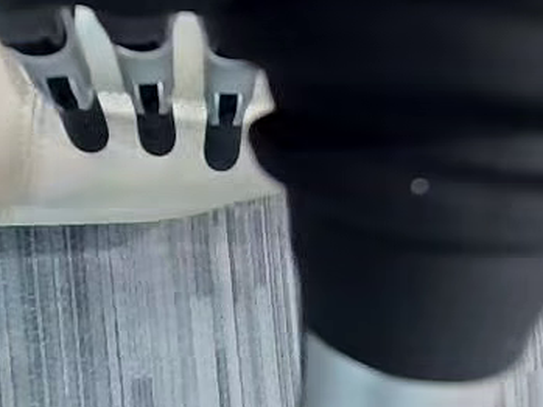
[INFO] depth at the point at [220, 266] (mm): 643
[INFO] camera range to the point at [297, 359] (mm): 704
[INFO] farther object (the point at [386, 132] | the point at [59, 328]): point at [59, 328]
